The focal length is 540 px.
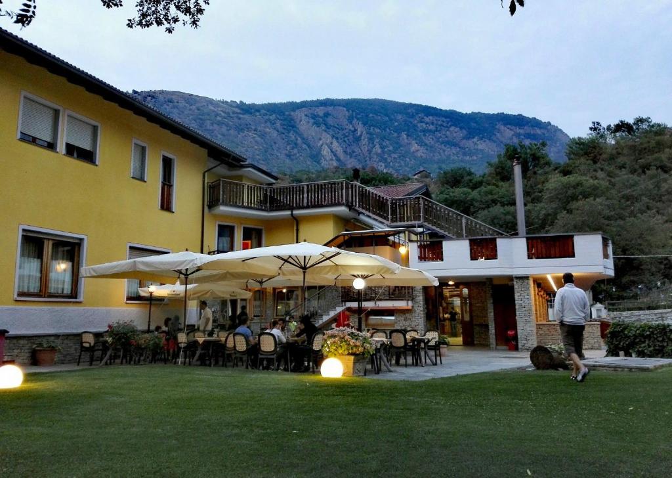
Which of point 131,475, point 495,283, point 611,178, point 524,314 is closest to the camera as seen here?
point 131,475

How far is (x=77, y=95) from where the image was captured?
1495cm

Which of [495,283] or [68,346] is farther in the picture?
[495,283]

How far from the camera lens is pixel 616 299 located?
3366 centimetres

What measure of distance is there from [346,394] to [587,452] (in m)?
3.33

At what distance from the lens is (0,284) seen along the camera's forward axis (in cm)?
1227

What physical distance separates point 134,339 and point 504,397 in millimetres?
9156

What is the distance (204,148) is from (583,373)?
1614 cm

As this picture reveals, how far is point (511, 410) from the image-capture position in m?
5.88

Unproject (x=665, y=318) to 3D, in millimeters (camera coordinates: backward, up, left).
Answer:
(-25469, -3705, -15448)

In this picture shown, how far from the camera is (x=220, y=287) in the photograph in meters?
14.6

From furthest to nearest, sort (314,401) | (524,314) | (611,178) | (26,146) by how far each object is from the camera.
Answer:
(611,178) > (524,314) > (26,146) > (314,401)

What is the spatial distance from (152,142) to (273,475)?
52.9 feet

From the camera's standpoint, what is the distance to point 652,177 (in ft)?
135

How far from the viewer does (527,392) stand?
7191 millimetres

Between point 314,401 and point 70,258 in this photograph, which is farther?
point 70,258

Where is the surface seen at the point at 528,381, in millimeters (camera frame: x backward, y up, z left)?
(-8289, -2176, -2937)

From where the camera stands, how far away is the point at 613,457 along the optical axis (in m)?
3.93

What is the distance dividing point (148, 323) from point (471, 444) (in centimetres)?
1324

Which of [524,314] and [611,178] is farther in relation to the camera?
[611,178]

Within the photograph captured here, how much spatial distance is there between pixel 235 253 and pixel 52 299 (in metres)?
5.79

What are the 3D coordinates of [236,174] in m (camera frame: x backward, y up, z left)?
(-22.55, 2.68, 4.12)

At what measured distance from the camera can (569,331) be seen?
8.05 meters
